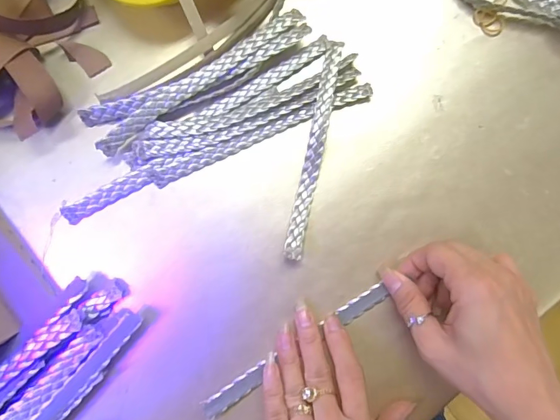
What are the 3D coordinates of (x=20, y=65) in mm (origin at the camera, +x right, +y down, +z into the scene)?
(-168, -95, 280)

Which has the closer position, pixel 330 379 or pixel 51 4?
pixel 330 379

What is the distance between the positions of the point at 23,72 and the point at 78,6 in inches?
2.77

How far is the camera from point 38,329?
0.941 feet

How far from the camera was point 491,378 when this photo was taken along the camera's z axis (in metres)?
0.239

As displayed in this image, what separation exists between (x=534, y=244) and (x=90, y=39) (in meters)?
0.369

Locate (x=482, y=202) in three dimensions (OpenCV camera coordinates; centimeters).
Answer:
(15.7, -0.6, 31.3)

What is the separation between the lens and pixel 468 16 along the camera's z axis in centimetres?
32.1

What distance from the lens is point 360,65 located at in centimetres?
31.7

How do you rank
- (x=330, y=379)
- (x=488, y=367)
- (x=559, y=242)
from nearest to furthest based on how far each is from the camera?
(x=488, y=367) → (x=330, y=379) → (x=559, y=242)

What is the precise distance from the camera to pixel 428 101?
31.7 centimetres

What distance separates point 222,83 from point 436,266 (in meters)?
0.197

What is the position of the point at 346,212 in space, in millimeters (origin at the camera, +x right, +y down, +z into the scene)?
(50, 1, 311)

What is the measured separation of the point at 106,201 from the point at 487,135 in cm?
28.8

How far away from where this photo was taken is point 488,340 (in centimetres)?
24.0

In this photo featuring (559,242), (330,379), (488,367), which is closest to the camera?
(488,367)

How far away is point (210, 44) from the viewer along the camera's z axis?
301mm

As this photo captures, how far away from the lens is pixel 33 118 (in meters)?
0.286

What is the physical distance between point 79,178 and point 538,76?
1.186 ft

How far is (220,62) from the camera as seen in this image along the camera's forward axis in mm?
298

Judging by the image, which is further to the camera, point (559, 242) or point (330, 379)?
point (559, 242)

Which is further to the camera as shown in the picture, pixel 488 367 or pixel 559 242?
pixel 559 242

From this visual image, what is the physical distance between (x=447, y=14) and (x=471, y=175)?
0.437 ft
